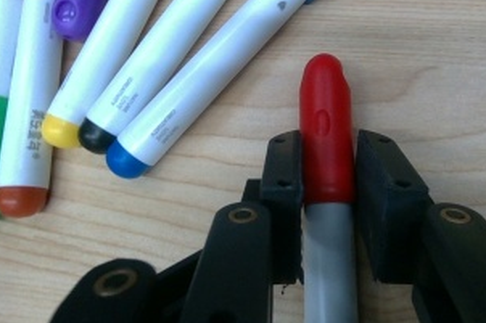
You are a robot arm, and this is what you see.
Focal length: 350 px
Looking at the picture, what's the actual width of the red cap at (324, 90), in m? 0.013 meters
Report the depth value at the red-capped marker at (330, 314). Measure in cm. 8.1 centimeters
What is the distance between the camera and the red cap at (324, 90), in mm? 95 millimeters
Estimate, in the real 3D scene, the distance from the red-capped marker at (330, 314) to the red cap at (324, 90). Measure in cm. 5.6 centimeters
